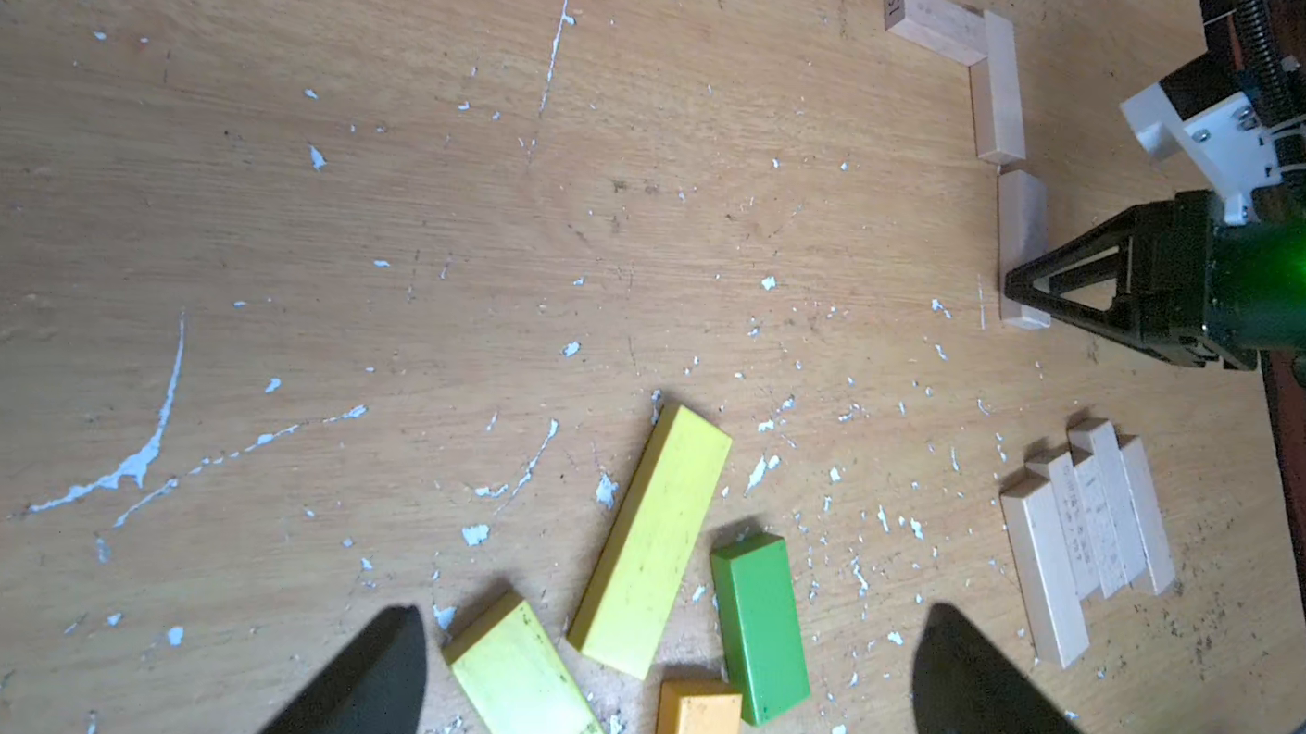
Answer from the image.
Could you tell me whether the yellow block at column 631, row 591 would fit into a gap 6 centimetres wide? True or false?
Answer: True.
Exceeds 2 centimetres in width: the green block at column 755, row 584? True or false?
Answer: True.
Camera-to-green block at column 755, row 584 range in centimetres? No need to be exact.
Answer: ~25 centimetres.
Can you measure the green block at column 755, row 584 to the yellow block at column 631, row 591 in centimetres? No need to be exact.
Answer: ~6 centimetres.
